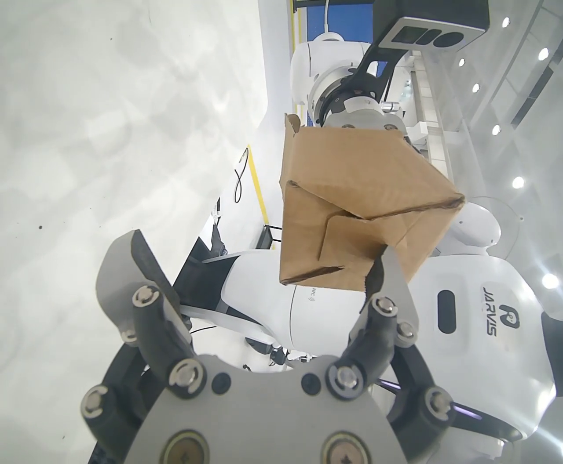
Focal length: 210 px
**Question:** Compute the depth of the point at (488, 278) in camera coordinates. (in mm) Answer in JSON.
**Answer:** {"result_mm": 308}

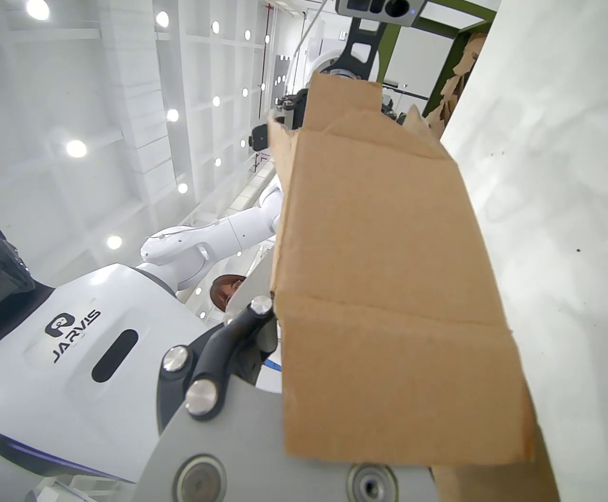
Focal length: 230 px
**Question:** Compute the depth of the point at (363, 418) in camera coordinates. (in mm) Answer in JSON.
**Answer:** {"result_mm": 49}

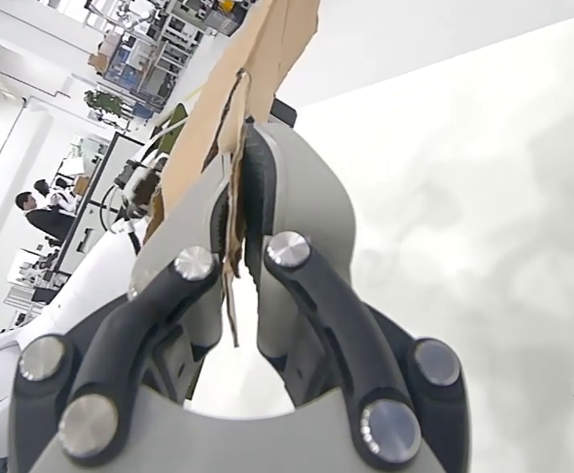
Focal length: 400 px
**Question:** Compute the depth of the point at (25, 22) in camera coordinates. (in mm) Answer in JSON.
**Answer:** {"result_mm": 4247}

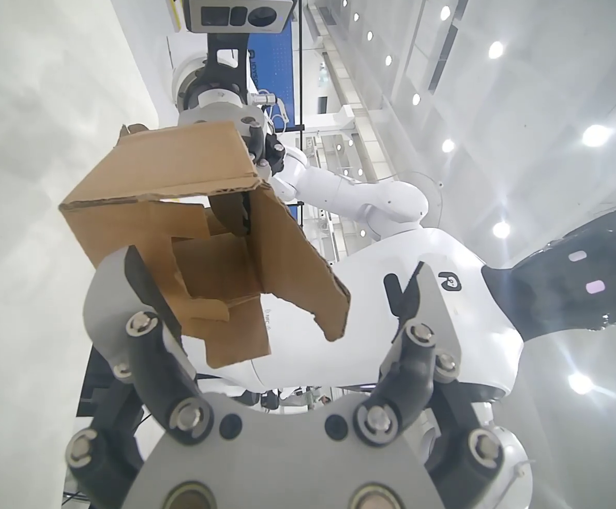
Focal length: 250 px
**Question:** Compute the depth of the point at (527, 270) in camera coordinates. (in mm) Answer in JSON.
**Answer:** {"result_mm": 434}

